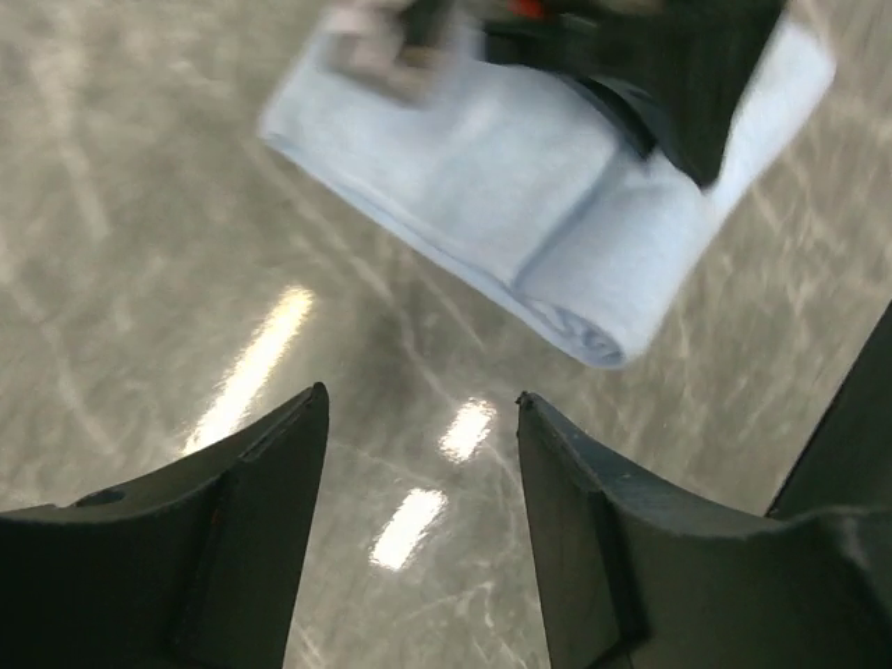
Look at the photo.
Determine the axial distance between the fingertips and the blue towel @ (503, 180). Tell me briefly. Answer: 6.0 inches or so.
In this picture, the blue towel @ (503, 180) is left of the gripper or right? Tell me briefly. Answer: Easy: right.
